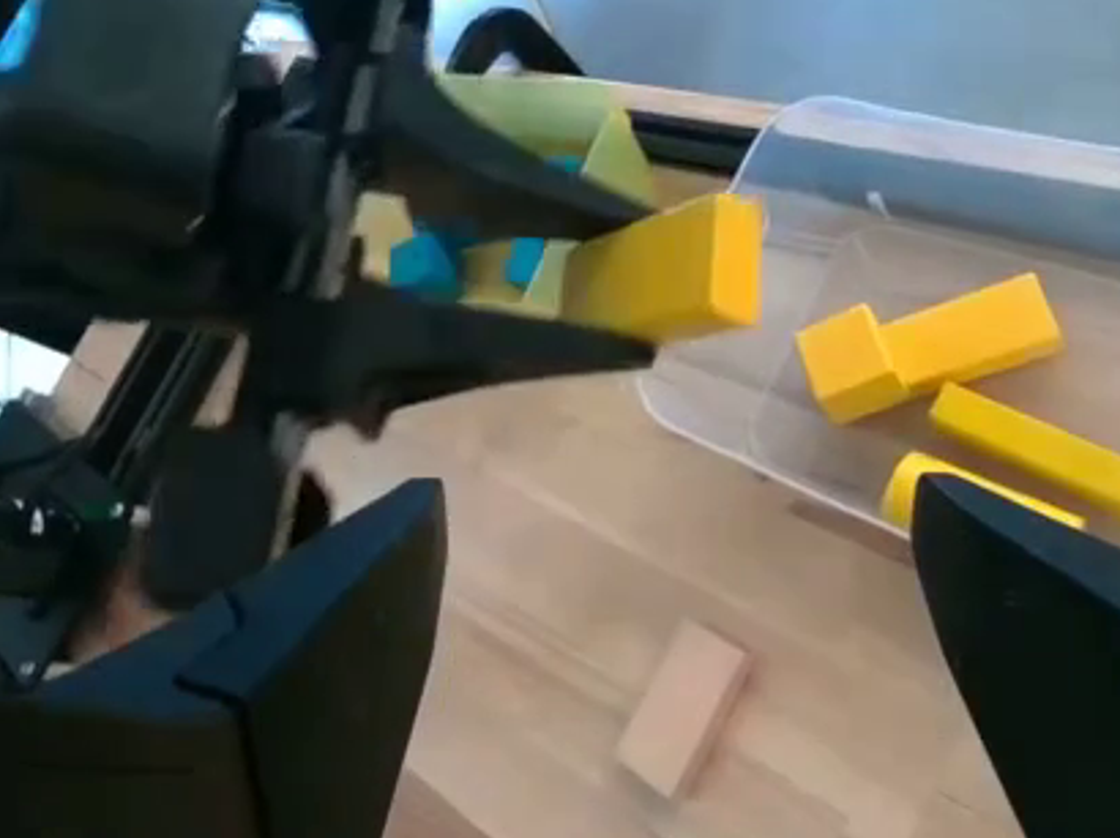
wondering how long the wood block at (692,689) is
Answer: Around 6.1 cm
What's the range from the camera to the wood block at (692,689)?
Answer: Around 34.6 cm
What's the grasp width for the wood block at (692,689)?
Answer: Around 3.1 cm
